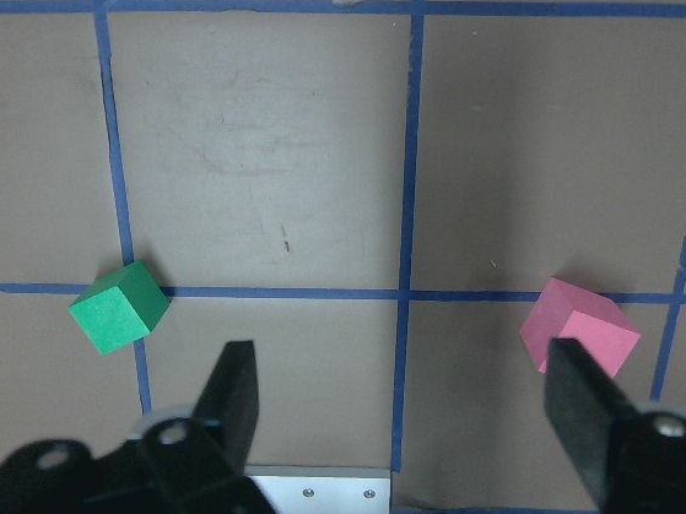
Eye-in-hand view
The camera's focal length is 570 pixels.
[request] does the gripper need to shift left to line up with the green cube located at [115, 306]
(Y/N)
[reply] Y.
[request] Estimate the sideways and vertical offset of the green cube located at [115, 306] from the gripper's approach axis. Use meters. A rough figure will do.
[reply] 0.21 to the left, 0.09 down
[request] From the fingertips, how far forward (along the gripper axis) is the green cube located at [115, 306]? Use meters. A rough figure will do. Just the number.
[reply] 0.27
